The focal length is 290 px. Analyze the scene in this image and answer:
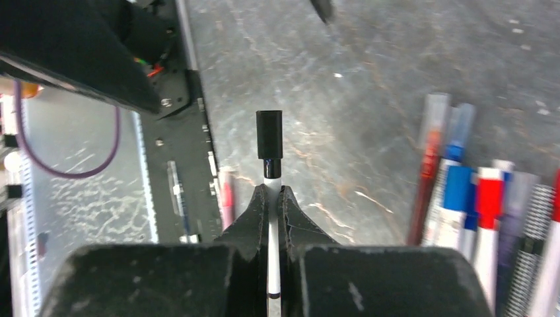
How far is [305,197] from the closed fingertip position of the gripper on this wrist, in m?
0.131

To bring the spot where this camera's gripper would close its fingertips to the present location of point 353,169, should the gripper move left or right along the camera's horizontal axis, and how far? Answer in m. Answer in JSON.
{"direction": "right", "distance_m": 0.068}

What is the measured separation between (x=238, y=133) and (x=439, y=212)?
0.208 meters

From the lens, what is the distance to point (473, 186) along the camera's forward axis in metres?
0.196

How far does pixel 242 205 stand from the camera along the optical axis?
1.024ft

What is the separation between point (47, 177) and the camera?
0.530 metres

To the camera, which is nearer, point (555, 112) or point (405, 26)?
point (555, 112)

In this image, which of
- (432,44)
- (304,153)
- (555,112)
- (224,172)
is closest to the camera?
(555,112)

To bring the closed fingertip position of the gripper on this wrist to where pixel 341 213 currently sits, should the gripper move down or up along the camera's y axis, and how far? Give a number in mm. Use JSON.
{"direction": "down", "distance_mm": 32}

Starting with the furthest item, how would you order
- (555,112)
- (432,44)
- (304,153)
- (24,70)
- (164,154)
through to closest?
(164,154), (304,153), (432,44), (555,112), (24,70)

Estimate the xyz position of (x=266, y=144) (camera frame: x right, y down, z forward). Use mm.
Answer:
(-6, -7, 140)

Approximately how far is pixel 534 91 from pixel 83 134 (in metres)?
0.577

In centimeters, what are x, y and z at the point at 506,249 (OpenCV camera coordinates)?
(15.7, 6.3, 19.5)

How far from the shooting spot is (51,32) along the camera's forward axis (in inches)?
4.13

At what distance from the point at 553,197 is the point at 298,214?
194 mm

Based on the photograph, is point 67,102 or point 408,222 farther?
point 67,102

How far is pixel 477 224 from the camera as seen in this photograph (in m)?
0.195

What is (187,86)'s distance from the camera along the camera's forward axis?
13.85 inches

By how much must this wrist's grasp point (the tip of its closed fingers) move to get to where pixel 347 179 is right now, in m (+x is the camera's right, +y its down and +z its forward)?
(0.064, 0.001, 0.107)

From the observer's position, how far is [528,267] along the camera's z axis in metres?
0.192

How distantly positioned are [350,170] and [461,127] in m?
0.091

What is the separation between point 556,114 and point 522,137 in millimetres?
23

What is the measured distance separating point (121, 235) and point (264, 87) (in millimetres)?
302

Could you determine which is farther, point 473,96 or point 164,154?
point 164,154

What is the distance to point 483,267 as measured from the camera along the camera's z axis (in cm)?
19.1

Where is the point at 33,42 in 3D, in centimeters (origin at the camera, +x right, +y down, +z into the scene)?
(-8.4, -4.0, 9.7)

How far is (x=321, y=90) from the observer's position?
0.896 feet
